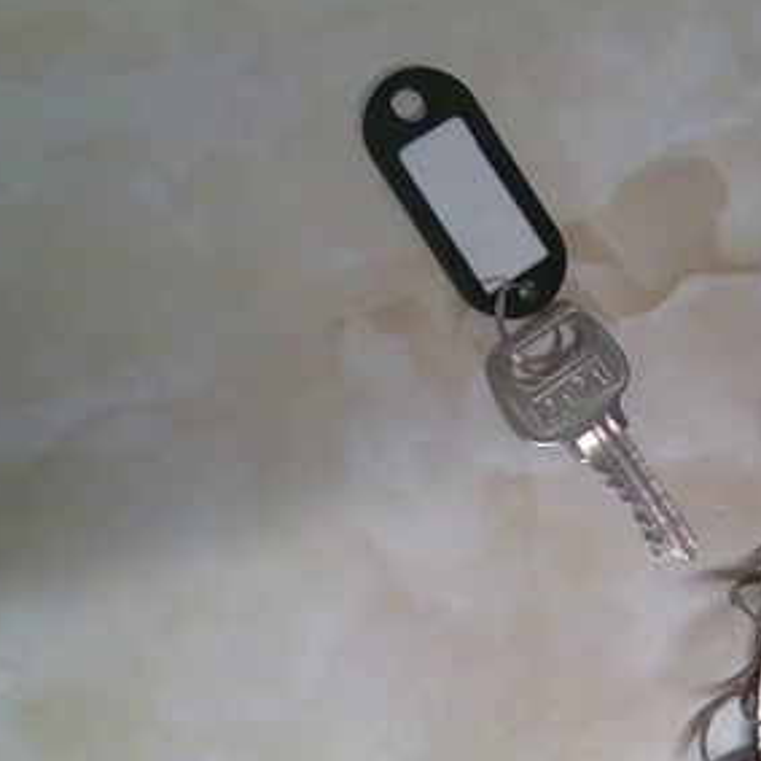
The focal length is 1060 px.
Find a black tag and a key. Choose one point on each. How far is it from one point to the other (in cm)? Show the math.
Black tag: at (431, 138), depth ≈ 18.9 cm
Key: at (563, 369), depth ≈ 19.7 cm
Offset in the image plane ≈ 4.7 cm
Depth offset = 19.7 - 18.9 = 0.8 cm
Straight-line distance = √(offset in the image plane² + depth offset²) = √(4.7² + 0.8²) = 4.8 cm
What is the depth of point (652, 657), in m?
0.203
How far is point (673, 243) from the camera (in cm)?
20.5
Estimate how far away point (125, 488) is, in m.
0.173
